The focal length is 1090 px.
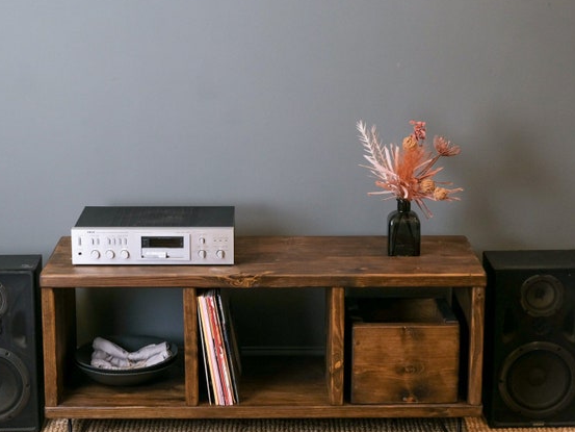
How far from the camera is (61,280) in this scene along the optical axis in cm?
257

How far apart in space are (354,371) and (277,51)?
2.83 ft

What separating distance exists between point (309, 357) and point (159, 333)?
0.43m

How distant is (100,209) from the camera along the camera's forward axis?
280 cm

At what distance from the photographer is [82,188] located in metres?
2.94

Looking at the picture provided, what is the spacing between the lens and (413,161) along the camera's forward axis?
2.72 meters

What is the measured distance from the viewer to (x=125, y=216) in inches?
107

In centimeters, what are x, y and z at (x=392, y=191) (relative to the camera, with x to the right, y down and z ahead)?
(26, -6, 275)

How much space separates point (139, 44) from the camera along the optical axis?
9.37ft

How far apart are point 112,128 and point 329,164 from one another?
591mm

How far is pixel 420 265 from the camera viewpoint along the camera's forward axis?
8.72 ft

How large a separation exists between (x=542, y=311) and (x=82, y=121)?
129cm

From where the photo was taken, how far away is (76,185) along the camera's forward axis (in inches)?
116

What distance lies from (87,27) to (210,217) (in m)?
0.61

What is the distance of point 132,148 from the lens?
2.91 metres

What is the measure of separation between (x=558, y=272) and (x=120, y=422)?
119 centimetres

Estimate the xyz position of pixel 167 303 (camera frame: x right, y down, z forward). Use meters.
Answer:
(-0.33, 0.24, 3.03)

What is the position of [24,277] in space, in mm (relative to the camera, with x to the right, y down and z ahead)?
(-650, 152, 2663)
